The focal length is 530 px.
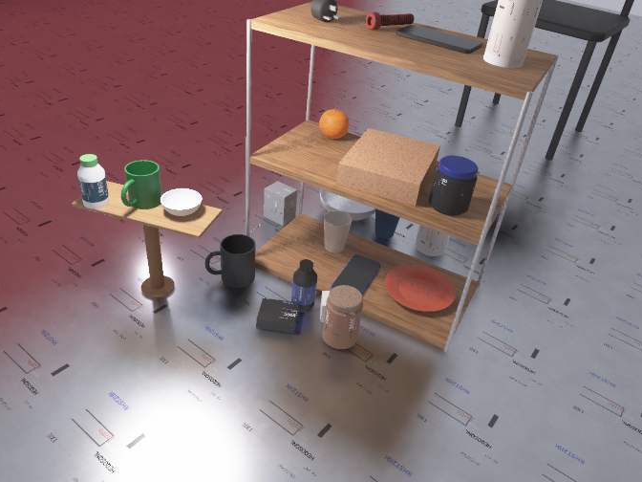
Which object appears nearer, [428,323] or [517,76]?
[517,76]

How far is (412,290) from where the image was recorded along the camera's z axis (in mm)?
1269

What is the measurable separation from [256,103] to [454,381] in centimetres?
145.8

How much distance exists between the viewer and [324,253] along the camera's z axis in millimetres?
1362

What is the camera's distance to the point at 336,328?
108.3 cm

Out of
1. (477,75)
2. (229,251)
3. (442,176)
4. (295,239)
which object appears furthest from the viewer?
(295,239)

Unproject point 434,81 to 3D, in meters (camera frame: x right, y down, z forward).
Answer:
(0.549, -0.770, 2.573)

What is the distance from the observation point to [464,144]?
6.605ft

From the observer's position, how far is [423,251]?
141.0 cm

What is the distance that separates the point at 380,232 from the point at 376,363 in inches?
17.86

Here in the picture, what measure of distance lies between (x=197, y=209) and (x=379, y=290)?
46.3 centimetres

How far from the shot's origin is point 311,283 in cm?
116.8

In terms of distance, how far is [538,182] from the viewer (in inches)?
71.66

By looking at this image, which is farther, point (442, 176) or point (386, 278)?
point (386, 278)

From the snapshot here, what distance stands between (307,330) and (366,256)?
297 millimetres

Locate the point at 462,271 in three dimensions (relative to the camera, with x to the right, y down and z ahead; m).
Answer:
(0.369, 0.078, 1.378)

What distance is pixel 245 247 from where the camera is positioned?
127.5 cm
